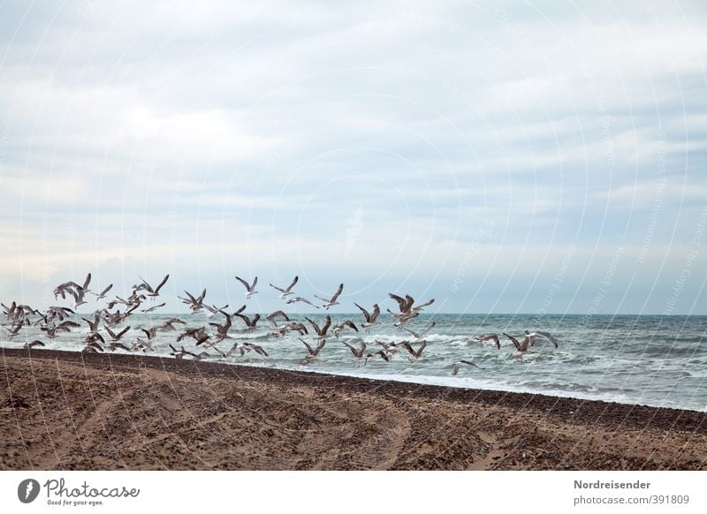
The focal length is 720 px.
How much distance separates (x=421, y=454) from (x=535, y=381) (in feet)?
39.5

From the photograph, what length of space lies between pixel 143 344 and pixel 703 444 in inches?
691

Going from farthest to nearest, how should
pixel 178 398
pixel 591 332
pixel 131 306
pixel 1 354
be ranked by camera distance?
pixel 591 332, pixel 1 354, pixel 131 306, pixel 178 398

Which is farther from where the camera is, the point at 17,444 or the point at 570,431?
the point at 570,431

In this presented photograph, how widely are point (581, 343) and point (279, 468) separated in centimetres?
3235

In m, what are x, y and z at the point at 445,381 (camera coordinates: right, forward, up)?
(3.05, 23.69, -4.12)

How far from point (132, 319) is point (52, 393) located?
5386 centimetres

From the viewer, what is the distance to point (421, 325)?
5784 cm

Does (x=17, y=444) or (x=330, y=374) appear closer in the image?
(x=17, y=444)

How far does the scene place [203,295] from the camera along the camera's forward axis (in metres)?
21.0

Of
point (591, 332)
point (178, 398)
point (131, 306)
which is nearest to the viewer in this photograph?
point (178, 398)

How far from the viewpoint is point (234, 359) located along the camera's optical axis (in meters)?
31.8

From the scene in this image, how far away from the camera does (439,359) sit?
31547 millimetres

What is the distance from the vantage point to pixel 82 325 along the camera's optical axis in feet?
201

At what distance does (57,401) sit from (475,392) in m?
11.5

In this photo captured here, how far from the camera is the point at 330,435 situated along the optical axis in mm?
14008

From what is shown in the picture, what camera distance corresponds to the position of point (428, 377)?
24547 mm

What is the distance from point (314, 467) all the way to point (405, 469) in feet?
4.92

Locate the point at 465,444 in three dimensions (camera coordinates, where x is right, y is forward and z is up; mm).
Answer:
(2105, 13523, -3536)

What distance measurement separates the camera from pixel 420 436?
14.0 meters

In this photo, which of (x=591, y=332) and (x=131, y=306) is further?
(x=591, y=332)

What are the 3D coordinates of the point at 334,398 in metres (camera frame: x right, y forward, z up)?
(-0.49, 18.61, -3.68)

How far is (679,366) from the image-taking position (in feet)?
95.0
